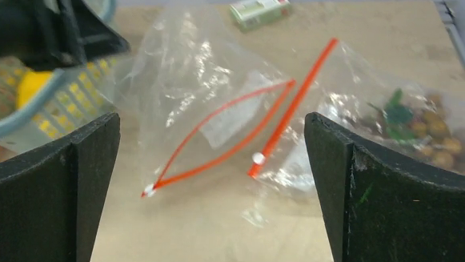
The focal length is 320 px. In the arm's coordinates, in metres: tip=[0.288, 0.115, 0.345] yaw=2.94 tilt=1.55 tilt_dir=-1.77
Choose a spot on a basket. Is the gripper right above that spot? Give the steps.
Basket: at (69, 102)
Going straight down, the gripper lands at: (248, 252)
Offset right in the picture ≈ -0.242 m
Offset up in the picture ≈ 0.180 m
Picture right, in the arm's axes = (cos(yaw), sin(yaw)) = (cos(2.94), sin(2.94)) = (-0.980, 0.200)
Picture up, in the arm's axes = (-sin(yaw), cos(yaw)) = (-0.200, -0.980)
Move = offset right * picture right + offset up * picture up = -0.242 * (-0.980, 0.200) + 0.180 * (-0.200, -0.980) = (0.201, -0.225) m
New position = tip + move = (0.288, 0.115) + (0.201, -0.225) = (0.489, -0.110) m
Distance to move = sqrt(0.201^2 + (-0.225)^2) = 0.302 m
Lined up (within 0.02 m)? 0.302 >= 0.02, so no
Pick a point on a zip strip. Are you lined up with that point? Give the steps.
Zip strip: at (270, 146)
Going straight down, the gripper lands at: (248, 252)
Offset right in the picture ≈ 0.041 m
Offset up in the picture ≈ 0.127 m
Picture right, in the arm's axes = (cos(yaw), sin(yaw)) = (cos(2.94), sin(2.94)) = (-0.980, 0.200)
Picture up, in the arm's axes = (-sin(yaw), cos(yaw)) = (-0.200, -0.980)
Move = offset right * picture right + offset up * picture up = 0.041 * (-0.980, 0.200) + 0.127 * (-0.200, -0.980) = (-0.066, -0.116) m
New position = tip + move = (0.288, 0.115) + (-0.066, -0.116) = (0.222, -0.001) m
Distance to move = sqrt((-0.066)^2 + (-0.116)^2) = 0.133 m
Lined up (within 0.02 m)? 0.133 >= 0.02, so no
